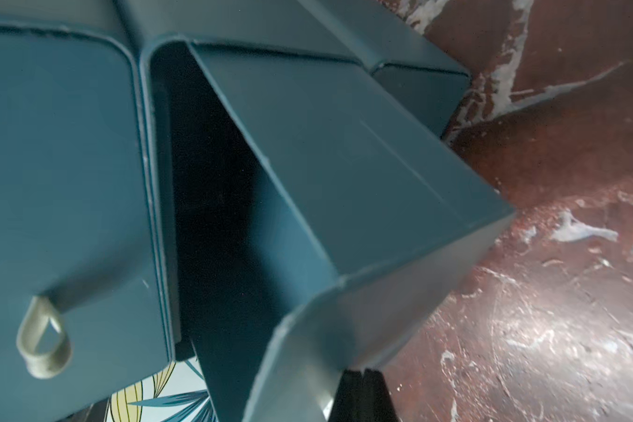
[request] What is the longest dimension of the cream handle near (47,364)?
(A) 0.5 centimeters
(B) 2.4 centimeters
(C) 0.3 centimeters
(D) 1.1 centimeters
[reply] (B)
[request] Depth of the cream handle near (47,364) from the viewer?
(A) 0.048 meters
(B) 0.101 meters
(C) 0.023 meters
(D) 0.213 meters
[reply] (B)
